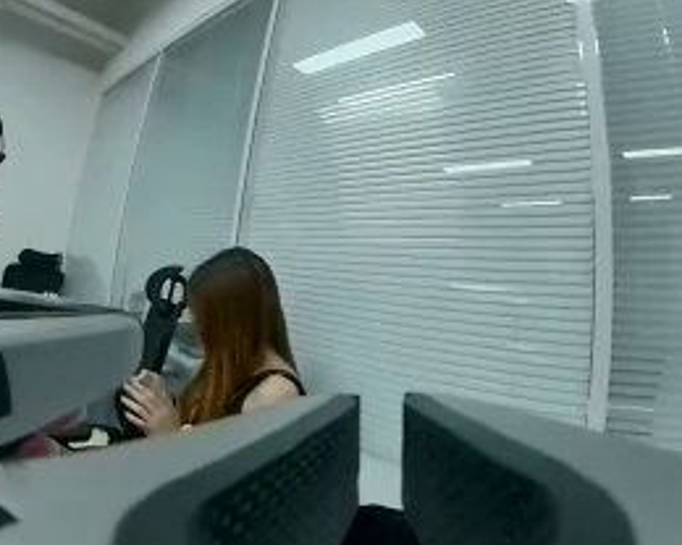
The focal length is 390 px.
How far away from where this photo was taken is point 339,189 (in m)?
1.051

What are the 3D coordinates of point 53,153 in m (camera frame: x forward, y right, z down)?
(2.601, -2.191, -0.811)

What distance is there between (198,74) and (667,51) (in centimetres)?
179.2

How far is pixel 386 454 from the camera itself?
920 mm

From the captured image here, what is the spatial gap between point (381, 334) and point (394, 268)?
158mm

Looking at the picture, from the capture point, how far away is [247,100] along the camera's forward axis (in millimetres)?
1357

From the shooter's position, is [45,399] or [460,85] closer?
[45,399]

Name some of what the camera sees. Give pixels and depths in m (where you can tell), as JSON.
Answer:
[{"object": "seated person", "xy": [229, 336], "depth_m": 0.905}, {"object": "window blinds", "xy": [460, 195]}]

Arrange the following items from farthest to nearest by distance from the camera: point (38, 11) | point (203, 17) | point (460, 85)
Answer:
point (38, 11) → point (203, 17) → point (460, 85)

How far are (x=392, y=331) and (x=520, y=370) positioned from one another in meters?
0.305

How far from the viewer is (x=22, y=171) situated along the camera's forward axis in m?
2.478

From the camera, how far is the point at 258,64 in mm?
1345

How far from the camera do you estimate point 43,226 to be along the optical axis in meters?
2.630

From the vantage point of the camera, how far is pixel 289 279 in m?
1.152

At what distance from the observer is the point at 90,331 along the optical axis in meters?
0.120

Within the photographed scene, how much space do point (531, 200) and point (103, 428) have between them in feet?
5.559

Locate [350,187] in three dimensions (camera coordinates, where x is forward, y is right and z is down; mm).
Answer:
(1030, 22, -224)

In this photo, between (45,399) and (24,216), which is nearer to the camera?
(45,399)
